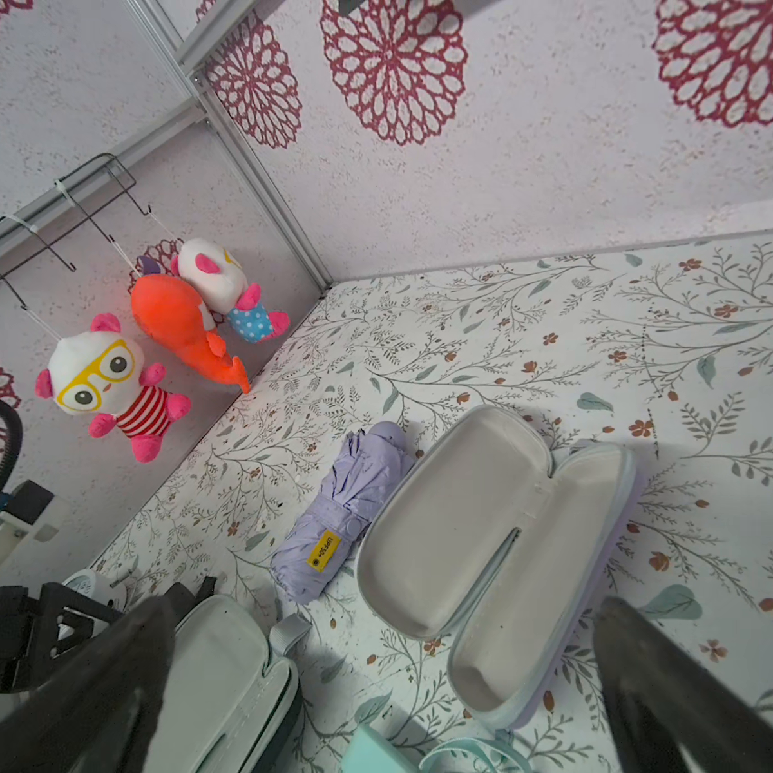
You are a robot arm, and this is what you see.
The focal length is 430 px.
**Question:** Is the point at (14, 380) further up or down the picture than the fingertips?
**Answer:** up

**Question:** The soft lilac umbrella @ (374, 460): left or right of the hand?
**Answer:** left

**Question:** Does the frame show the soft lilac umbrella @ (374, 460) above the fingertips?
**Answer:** yes

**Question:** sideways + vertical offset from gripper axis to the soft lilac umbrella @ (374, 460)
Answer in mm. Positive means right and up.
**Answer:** -12, -157

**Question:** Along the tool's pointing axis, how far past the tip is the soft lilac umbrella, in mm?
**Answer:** 269

